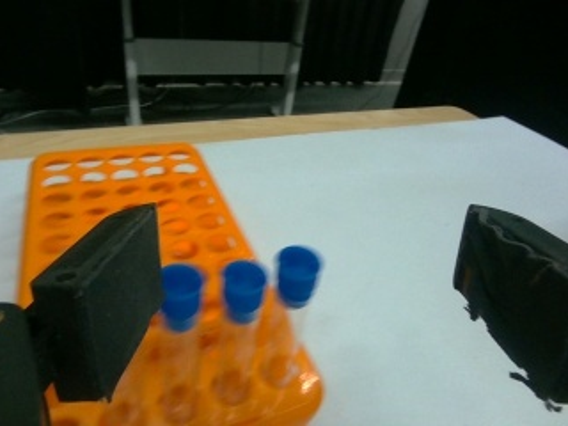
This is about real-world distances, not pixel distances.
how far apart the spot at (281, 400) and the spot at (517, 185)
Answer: Roughly 43.5 centimeters.
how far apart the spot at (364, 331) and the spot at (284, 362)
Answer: Roughly 10.7 centimeters.
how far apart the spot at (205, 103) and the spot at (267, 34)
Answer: Roughly 48.4 centimeters.
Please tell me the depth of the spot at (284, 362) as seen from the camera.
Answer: I'd say 17.1 centimeters.
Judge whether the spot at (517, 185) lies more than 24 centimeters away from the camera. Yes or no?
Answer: yes
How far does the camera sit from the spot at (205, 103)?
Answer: Somewhere near 207.6 centimeters.
